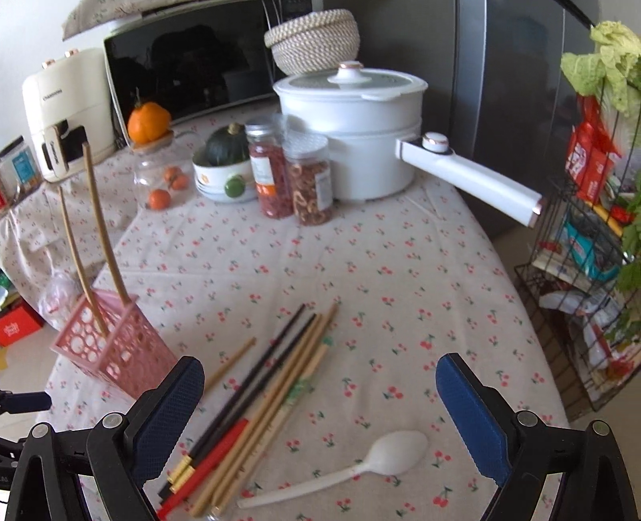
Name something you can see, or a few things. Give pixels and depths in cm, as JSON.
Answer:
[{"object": "white spoon", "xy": [353, 469], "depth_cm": 19.4}]

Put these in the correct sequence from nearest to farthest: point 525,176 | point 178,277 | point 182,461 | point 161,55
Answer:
point 182,461
point 178,277
point 161,55
point 525,176

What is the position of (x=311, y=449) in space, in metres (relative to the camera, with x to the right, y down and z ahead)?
(-0.008, 0.147, 0.210)

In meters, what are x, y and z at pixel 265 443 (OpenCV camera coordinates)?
(-0.047, 0.145, 0.213)

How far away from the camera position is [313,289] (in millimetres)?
337

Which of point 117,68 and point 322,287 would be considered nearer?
point 322,287

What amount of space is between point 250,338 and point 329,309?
0.088m

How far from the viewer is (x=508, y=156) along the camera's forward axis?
59.2 centimetres

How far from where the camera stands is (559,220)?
1.286 ft

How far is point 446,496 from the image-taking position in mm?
164

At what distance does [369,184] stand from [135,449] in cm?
41.6

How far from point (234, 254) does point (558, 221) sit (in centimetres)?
54.4

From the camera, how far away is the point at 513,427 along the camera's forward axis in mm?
62

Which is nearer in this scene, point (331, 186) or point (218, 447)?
point (218, 447)

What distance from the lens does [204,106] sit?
1.728 ft

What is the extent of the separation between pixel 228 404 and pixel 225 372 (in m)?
0.037

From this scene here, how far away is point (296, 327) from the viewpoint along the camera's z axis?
0.302 metres

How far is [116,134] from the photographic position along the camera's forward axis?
531 mm
